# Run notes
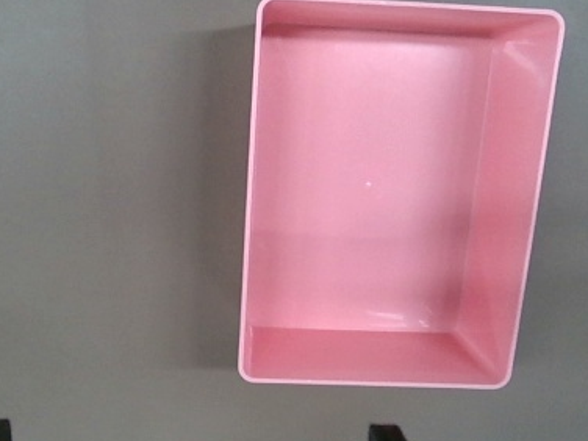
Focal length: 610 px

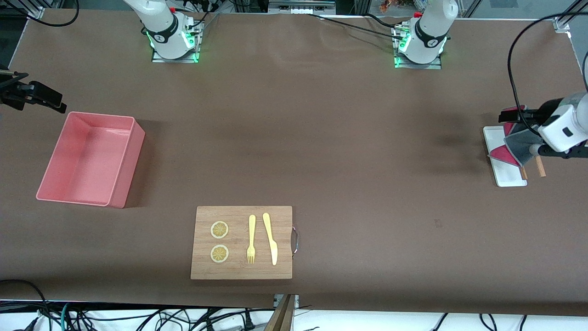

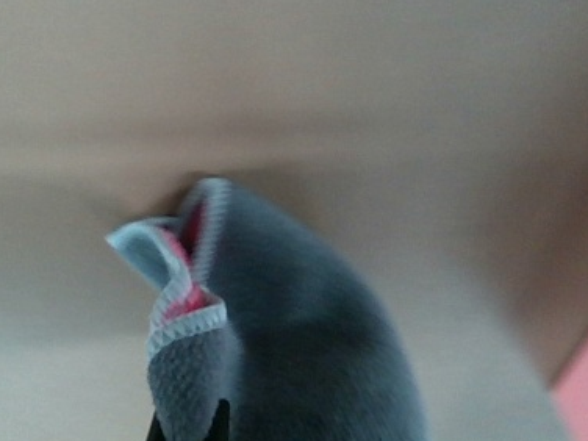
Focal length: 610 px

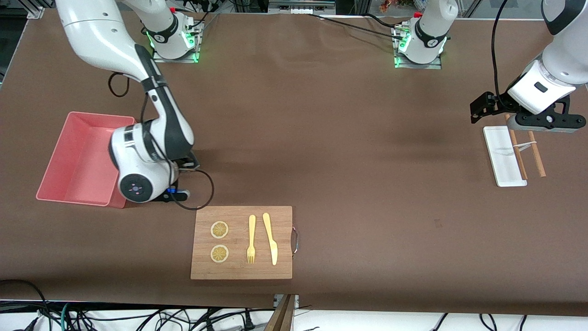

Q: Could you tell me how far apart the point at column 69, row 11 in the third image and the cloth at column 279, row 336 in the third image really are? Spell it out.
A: one hundred twenty-five millimetres
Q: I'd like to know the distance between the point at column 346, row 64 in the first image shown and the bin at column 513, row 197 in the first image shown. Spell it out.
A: one hundred ninety-one millimetres
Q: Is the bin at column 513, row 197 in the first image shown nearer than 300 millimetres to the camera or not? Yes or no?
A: no
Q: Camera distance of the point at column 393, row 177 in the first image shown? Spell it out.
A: five hundred ninety-eight millimetres
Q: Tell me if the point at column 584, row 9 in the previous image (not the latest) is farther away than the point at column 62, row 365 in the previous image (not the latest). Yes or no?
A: no
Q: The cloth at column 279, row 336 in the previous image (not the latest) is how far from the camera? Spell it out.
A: two hundred nine millimetres
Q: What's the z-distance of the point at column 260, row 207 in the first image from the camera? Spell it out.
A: five hundred ninety millimetres
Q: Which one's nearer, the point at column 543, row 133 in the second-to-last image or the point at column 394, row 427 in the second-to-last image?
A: the point at column 394, row 427 in the second-to-last image
